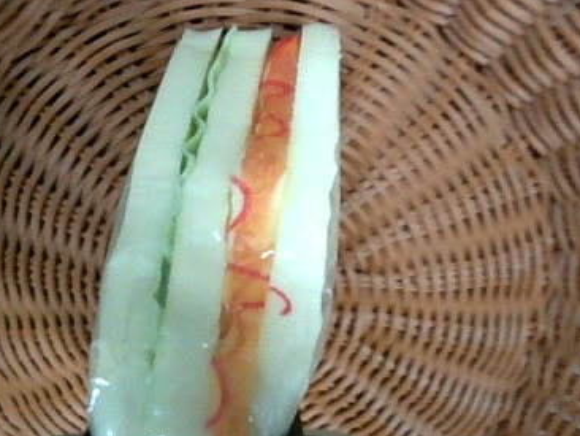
How far away does point (507, 86) sit from the point where this was shot?
A) 0.198 m B) 0.320 m
A
I'd like to know which is nearer the camera: point (181, 352) or point (385, 176).
A) point (181, 352) B) point (385, 176)
A
how far between point (15, 373) and point (181, 352)
A) 0.068 m B) 0.129 m
B
